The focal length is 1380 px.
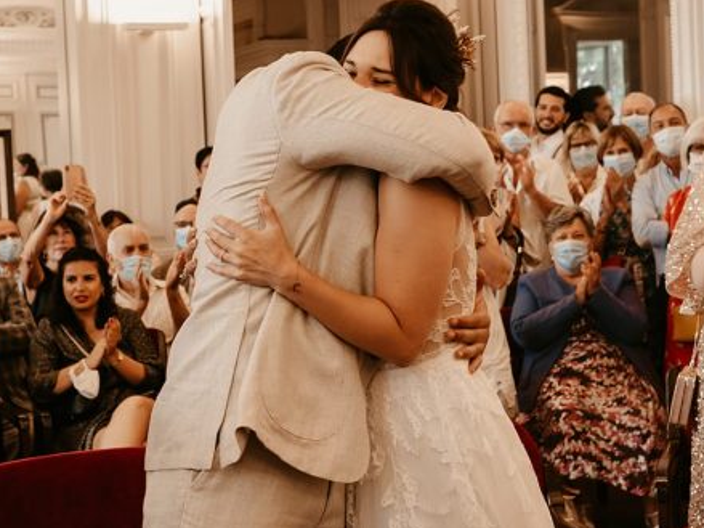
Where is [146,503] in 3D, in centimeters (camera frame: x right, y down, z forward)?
(-28, 32, 185)

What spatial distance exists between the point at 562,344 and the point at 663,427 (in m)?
0.45

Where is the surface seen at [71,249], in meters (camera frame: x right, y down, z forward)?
(-1.04, -0.05, 5.09)

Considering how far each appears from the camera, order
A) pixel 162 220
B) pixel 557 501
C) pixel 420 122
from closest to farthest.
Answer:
pixel 420 122 → pixel 557 501 → pixel 162 220

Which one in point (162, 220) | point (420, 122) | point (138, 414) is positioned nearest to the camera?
point (420, 122)

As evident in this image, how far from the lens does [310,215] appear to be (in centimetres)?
184

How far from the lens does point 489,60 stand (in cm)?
865

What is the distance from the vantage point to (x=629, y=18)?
8142 mm

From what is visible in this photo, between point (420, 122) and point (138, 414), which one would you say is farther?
point (138, 414)

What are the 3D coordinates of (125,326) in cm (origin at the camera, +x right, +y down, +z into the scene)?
(-81, 22, 491)

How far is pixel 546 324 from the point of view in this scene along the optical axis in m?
4.90

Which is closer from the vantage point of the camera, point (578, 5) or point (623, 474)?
point (623, 474)

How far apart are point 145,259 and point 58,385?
1018mm

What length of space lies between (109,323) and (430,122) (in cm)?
308

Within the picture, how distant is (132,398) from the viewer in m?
4.64

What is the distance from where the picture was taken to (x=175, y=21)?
314 inches

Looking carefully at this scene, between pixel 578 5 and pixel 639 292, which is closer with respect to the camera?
pixel 639 292

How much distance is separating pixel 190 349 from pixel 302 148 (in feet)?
1.00

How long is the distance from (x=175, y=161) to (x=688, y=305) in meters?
5.44

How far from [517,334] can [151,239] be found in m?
3.62

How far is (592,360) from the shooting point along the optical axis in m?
4.92

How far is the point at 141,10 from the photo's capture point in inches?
314

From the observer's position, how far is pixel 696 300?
304 centimetres
